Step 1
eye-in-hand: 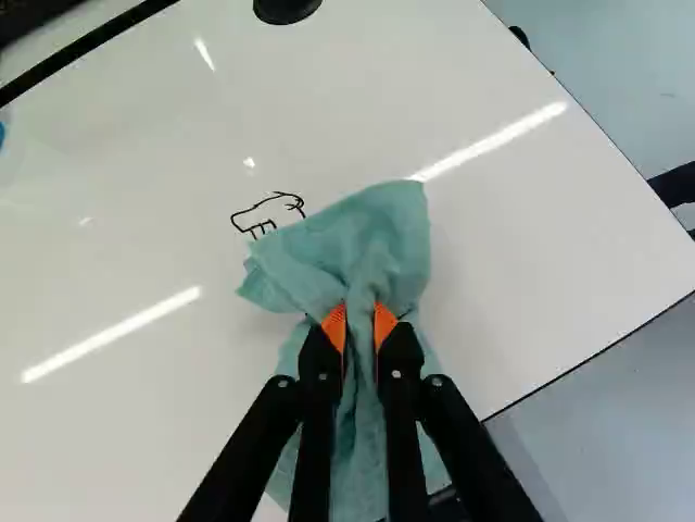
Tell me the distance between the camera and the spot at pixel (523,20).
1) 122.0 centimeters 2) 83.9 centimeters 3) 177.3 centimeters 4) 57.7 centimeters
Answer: 1
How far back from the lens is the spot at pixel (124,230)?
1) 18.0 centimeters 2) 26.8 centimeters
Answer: 2
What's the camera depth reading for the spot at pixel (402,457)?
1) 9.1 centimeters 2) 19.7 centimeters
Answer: 1
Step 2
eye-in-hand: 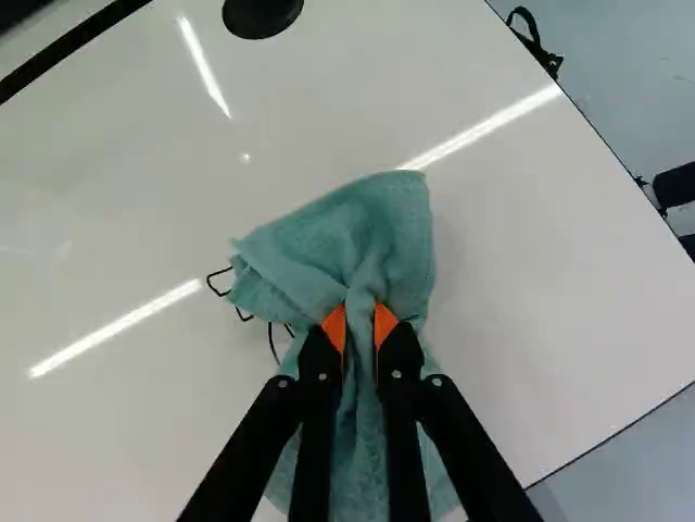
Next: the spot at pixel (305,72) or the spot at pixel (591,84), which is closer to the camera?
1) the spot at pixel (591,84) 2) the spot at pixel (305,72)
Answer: 2
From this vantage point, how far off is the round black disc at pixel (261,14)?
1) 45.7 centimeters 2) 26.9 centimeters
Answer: 2
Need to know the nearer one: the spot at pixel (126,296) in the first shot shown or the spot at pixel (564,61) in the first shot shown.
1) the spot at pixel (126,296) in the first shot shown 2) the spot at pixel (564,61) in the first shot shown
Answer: 1
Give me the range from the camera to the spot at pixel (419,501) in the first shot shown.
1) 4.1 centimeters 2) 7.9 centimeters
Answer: 2
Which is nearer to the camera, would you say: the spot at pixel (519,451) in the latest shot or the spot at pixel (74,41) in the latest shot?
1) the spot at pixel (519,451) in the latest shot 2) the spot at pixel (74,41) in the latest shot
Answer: 1
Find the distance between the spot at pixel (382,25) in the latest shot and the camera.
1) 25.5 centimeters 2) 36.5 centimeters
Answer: 1
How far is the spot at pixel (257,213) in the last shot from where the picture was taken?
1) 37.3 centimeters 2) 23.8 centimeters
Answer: 2
